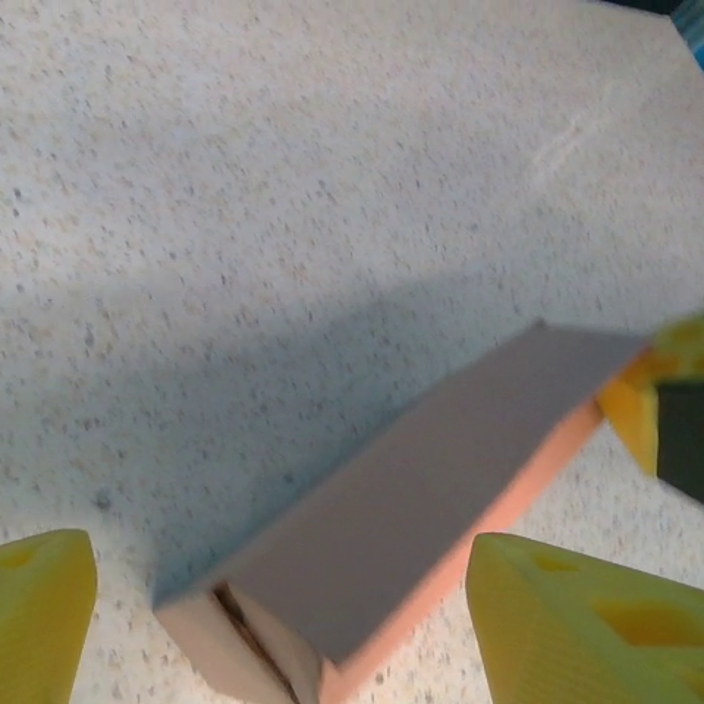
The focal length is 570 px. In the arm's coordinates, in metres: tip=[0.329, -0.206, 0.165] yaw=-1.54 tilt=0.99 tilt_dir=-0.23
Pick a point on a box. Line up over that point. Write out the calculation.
Box: at (297, 616)
Where the gripper would land: (140, 605)
Gap right in the picture ~ 0.016 m
Gap up in the picture ~ -0.006 m
Picture right, in the arm's axes = (cos(yaw), sin(yaw)) = (cos(-1.54), sin(-1.54)) = (0.031, -1.000)
Picture up, in the arm's axes = (-sin(yaw), cos(yaw)) = (1.000, 0.031)
Move = gap right * picture right + gap up * picture up = 0.016 * (0.031, -1.000) + (-0.006) * (1.000, 0.031) = (-0.006, -0.016) m
Goal = tip + move = (0.329, -0.206) + (-0.006, -0.016) = (0.323, -0.222) m
Distance to move = sqrt((-0.006)**2 + (-0.016)**2) = 0.017 m
Lined up before the move (within 0.02 m)? 0.017 < 0.02, so yes
